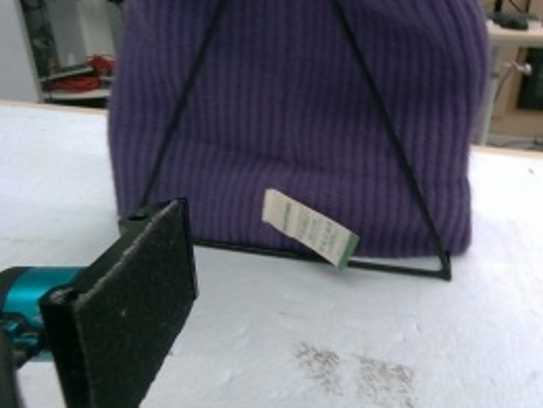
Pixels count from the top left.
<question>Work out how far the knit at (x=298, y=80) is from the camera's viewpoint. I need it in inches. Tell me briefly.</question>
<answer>About 9.0 inches.</answer>
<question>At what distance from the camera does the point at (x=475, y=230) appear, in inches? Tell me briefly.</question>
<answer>11.1 inches, roughly.</answer>
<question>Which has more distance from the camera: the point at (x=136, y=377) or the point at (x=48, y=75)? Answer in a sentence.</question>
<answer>The more distant is the point at (x=48, y=75).</answer>
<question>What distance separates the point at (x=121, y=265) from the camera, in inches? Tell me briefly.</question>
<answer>Maybe 2.9 inches.</answer>
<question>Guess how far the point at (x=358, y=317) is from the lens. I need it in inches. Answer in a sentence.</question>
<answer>I'd say 8.5 inches.</answer>
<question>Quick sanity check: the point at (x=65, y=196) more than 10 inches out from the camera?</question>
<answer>yes</answer>
